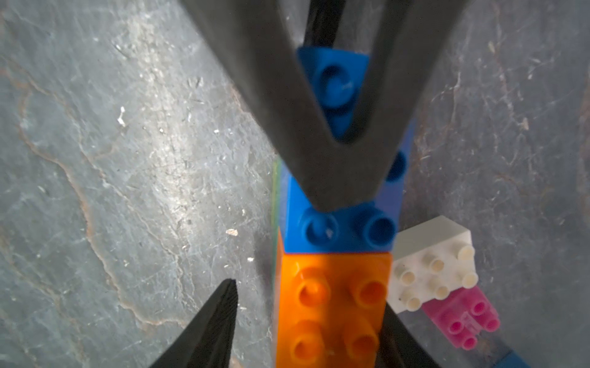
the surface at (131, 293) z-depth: 0.117 metres
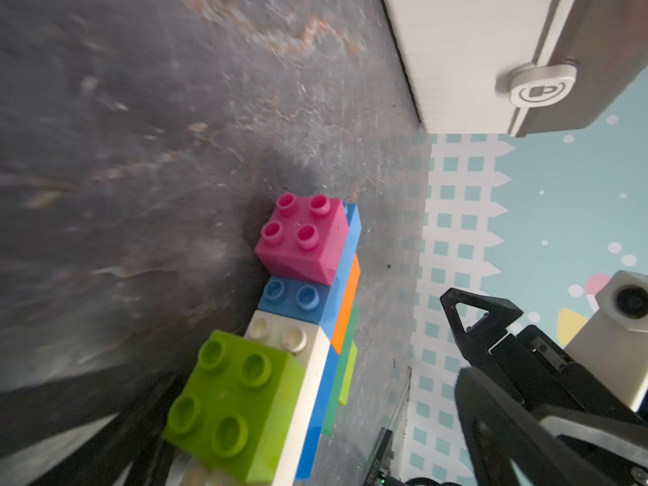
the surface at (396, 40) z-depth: 0.263 metres
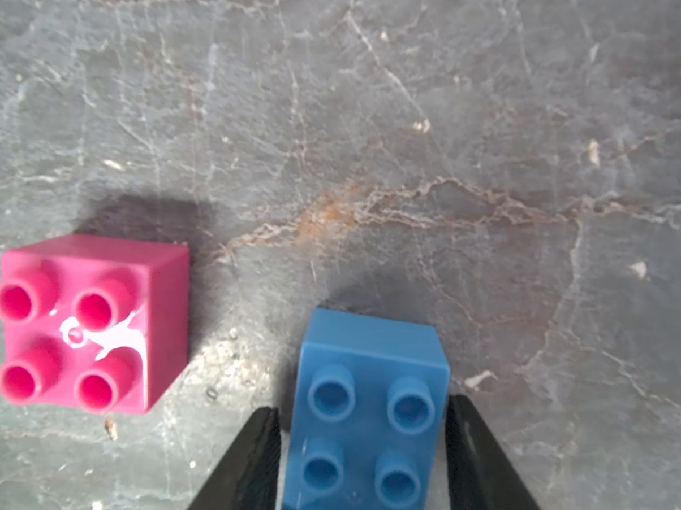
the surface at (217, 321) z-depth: 0.102 metres
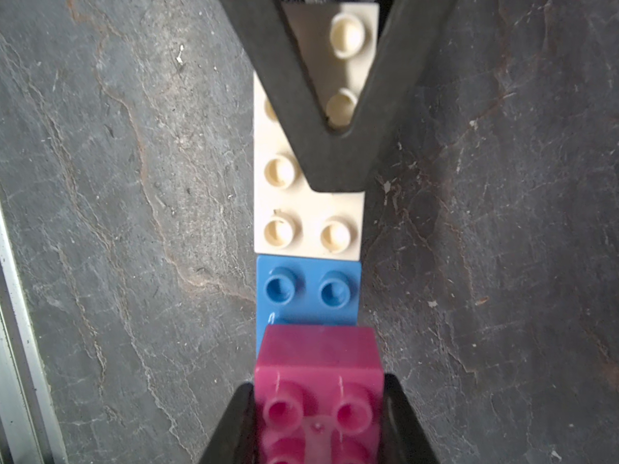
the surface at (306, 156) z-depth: 0.081 metres
